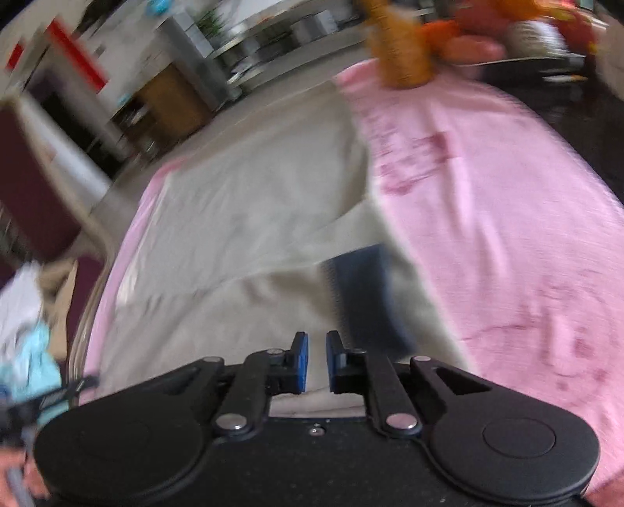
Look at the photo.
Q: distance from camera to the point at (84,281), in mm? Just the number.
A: 441
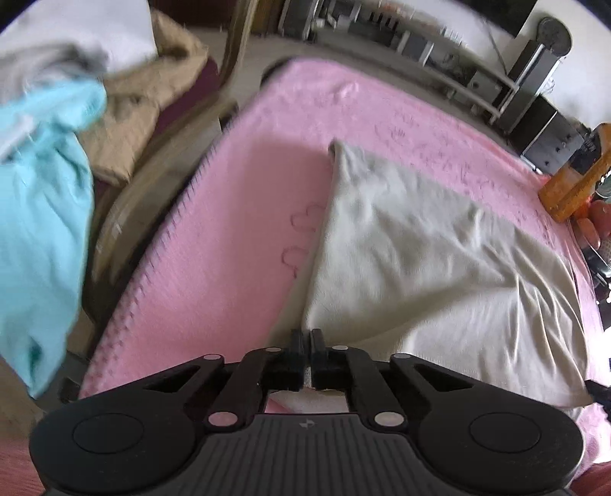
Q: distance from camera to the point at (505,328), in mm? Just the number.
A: 210
